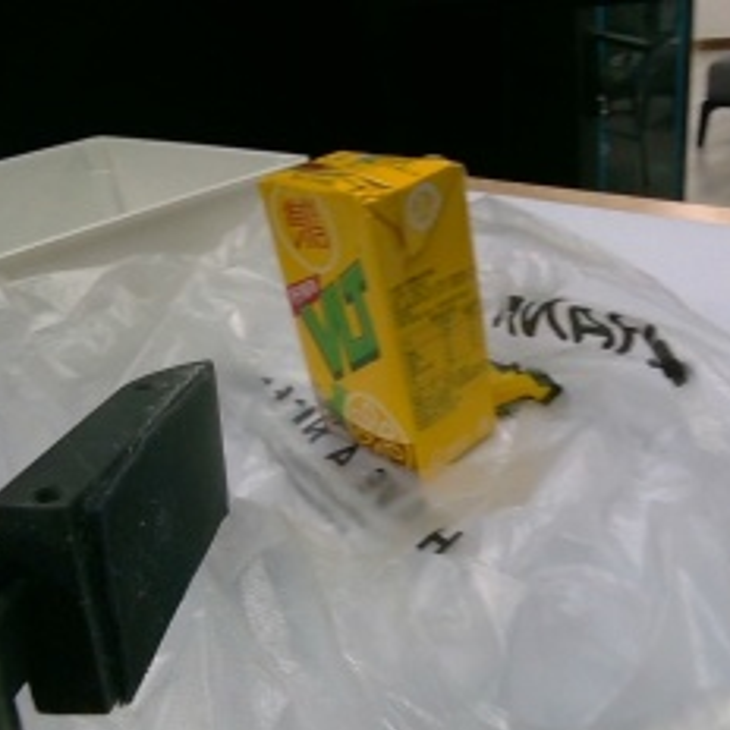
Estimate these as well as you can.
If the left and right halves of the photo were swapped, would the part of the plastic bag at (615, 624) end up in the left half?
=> yes
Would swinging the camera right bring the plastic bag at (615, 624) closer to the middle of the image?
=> yes
